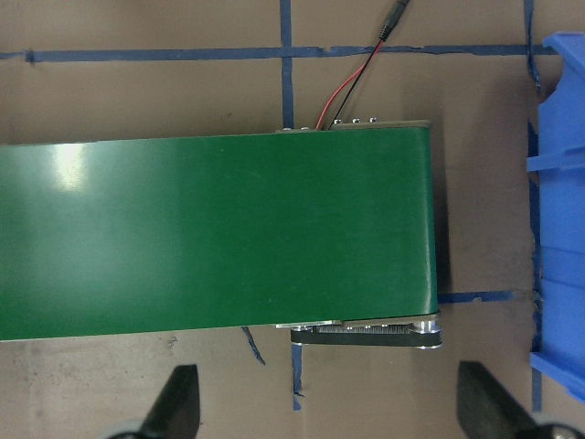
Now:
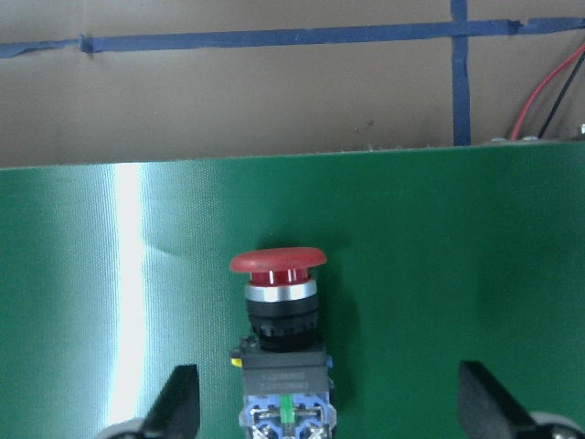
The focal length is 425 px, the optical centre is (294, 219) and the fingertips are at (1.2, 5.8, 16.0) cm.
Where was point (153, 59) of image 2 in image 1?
[78, 68]
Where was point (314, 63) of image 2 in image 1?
[191, 73]
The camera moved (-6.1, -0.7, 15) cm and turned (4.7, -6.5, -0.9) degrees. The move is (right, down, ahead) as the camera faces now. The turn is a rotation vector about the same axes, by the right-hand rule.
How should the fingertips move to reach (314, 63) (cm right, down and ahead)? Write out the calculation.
In image 1: (191, 73)
Lens distortion: small
Without the rotation = (191, 73) rotated by (-4.7, 6.5, 0.9) degrees = (245, 112)
Parallax in x = 245 - 314 = -69 px
Pixels from centre = 245 - 294 = -49 px
Depth = (focal length * move right - pixels from centre * move ahead) / parallax = (425 * (-6.1) - (-49) * 15) / (-69) = (-2592.5 - (-735)) / (-69) = -1857.5 / (-69) = 26.9 cm
Right of the camera = (x - centre x) * depth / focal length = (314 - 294) * 26.9 / 425 = 1.3 cm
Down from the camera = (y - centre y) * depth / focal length = (63 - 219) * 26.9 / 425 = -9.9 cm
From the fingertips = (right, down, depth) - fingertips = (1.3, -9.9, 26.9) - (1.2, 5.8, 16.0) = (0.1, -15.7, 10.9) cm
Would closing now pinch that exact spot? no
